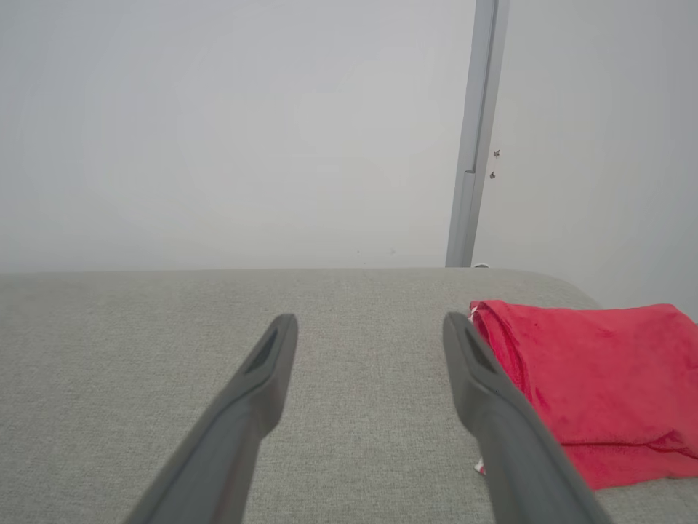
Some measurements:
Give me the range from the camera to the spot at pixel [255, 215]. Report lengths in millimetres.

It's roughly 636 mm from the lens.

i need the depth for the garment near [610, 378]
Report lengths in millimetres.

I'd estimate 244 mm.

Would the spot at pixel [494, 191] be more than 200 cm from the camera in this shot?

No.

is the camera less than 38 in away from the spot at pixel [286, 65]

Yes.

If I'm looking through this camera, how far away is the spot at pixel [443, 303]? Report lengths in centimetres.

Close to 39.5 cm.

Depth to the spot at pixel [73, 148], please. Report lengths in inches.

Somewhere near 22.5 in.

